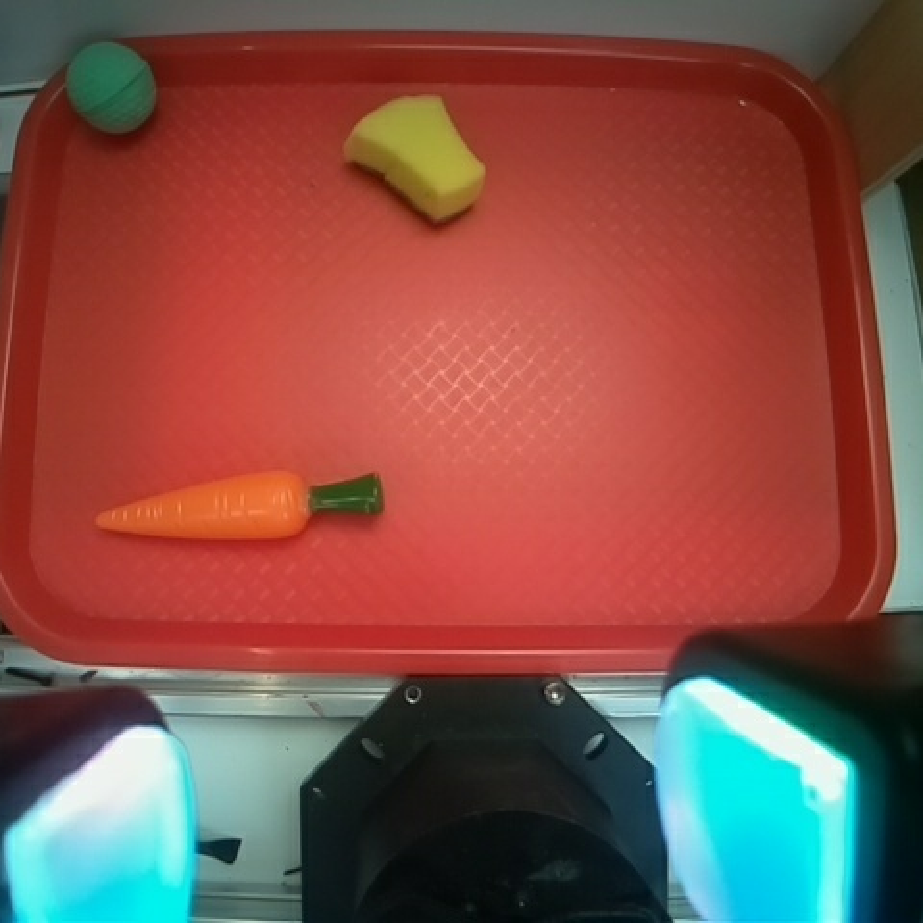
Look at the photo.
- If you cropped inward from the left edge of this photo, which would be cut off first, the green ball or the yellow sponge?
[1] the green ball [2] the yellow sponge
- [1] the green ball
- Rotate the picture 90 degrees anticlockwise: which edge, bottom or top, is the carrot now closer to?
[1] top [2] bottom
- [2] bottom
- If a tape measure were stretched from the carrot to the yellow sponge, which way would it unroll in the image, right or left?
[1] right [2] left
- [1] right
